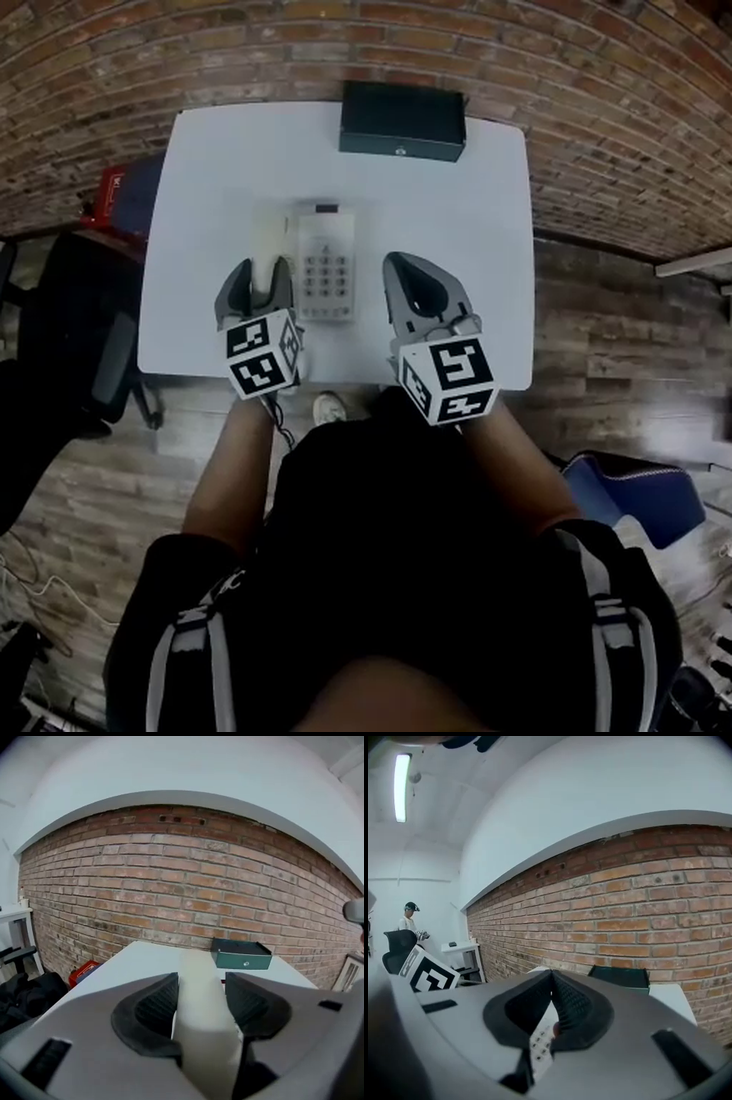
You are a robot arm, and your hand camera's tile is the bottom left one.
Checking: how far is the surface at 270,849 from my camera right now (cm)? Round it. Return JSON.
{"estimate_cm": 41}
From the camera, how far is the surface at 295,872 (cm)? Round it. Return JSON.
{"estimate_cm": 41}
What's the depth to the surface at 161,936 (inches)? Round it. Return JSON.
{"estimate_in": 22}
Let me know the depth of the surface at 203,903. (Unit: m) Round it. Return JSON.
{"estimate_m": 0.50}
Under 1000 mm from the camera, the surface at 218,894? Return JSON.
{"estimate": true}
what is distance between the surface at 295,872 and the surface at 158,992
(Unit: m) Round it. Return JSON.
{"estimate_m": 0.78}
